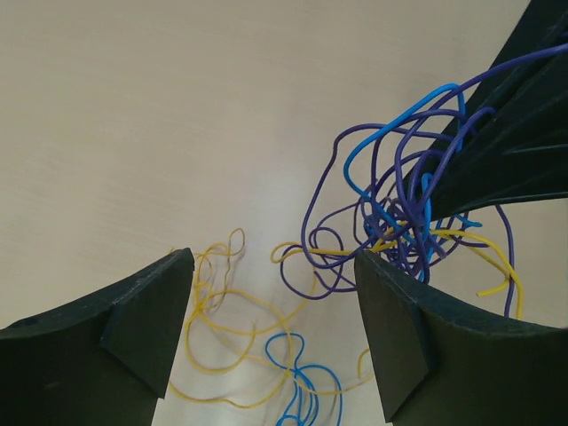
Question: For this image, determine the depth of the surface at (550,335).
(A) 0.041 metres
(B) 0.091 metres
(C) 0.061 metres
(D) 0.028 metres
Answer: A

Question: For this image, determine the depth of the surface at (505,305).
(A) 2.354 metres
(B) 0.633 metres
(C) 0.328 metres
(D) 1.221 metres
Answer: C

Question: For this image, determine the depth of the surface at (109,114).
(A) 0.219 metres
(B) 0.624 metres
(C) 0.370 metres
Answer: C

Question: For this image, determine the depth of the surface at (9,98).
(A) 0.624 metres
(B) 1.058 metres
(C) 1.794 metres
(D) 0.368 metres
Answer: D

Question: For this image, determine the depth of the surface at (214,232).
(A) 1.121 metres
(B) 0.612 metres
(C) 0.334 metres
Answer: C

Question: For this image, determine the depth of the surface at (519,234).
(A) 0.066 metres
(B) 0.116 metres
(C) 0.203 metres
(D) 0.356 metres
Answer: D

